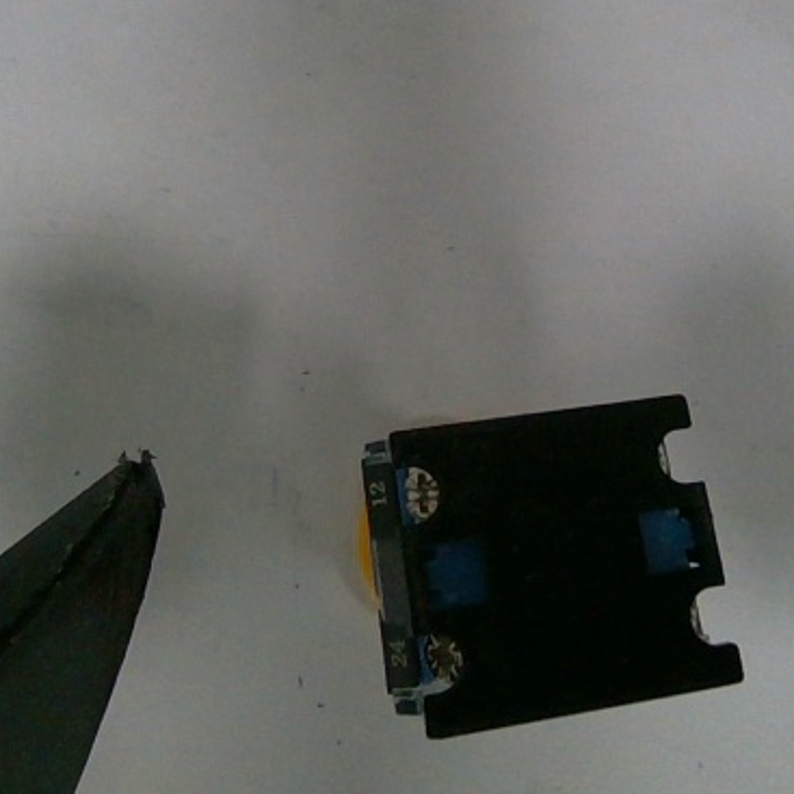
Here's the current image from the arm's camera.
Operator: Figure out the distance from the fingertips to the block located at (561, 563). Use a full sentence.
Robot: The straight-line distance between the gripper tips and the block located at (561, 563) is 1.7 cm.
